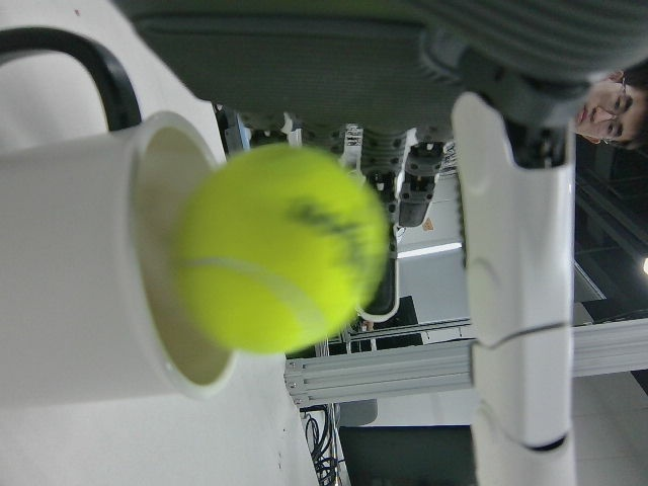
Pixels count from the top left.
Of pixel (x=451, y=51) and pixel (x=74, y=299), pixel (x=451, y=51) is higher.
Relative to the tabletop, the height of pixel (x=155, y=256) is seven centimetres.
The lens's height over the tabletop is fifteen centimetres.
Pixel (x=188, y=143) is eight centimetres above the tabletop.
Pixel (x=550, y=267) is eighteen centimetres above the tabletop.
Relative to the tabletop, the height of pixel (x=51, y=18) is zero centimetres.
